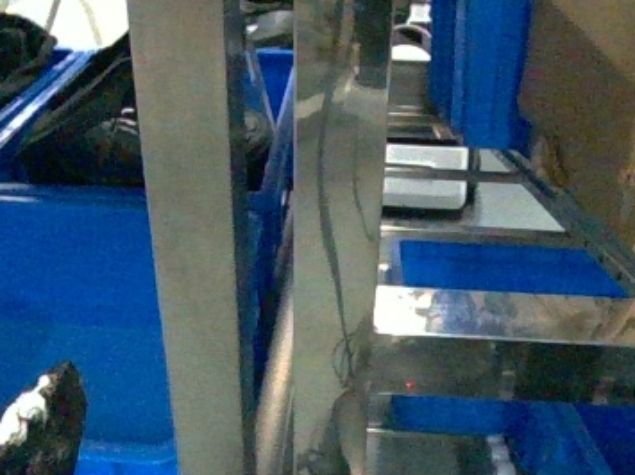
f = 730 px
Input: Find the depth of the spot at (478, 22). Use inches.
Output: About 26.7 inches
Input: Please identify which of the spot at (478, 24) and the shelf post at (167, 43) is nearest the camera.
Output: The shelf post at (167, 43)
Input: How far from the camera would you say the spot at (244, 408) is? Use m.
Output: About 0.371 metres
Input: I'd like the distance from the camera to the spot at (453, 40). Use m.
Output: About 0.702 metres
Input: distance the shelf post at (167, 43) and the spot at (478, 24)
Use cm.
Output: About 47.7 centimetres
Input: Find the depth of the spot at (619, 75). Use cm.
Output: About 40.6 centimetres
